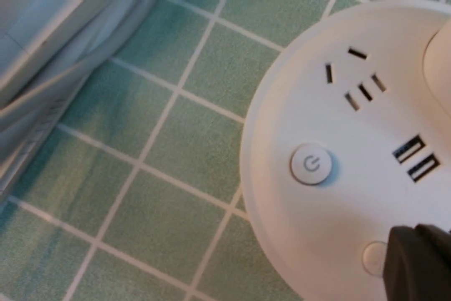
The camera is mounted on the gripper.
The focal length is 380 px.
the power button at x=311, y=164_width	16 mm.
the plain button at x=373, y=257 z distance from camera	137 mm.
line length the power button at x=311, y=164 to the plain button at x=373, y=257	40 mm.
